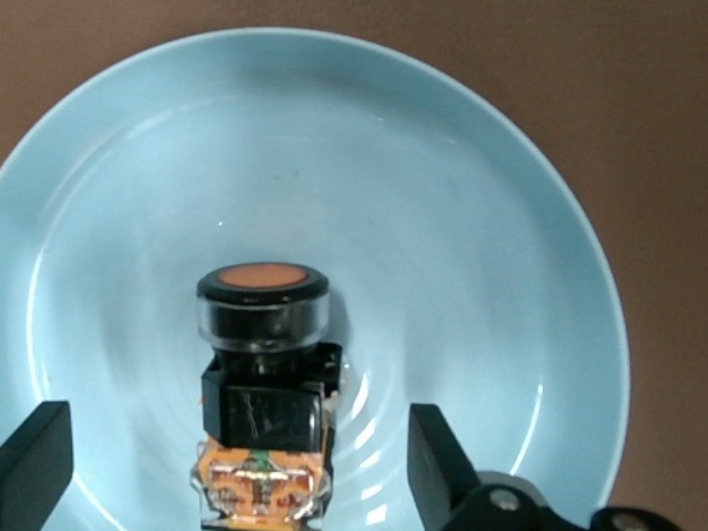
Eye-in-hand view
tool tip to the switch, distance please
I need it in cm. 2.6 cm.
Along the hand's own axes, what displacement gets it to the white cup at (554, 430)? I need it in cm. No white cup visible.
